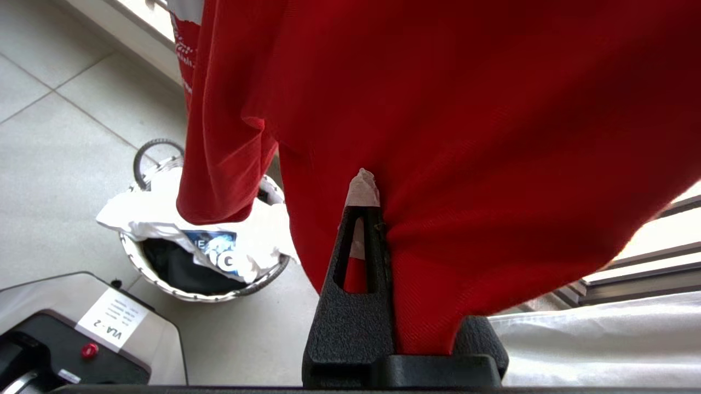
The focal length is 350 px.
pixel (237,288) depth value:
0.799 m
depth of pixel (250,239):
0.822 m
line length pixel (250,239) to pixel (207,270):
0.122 m
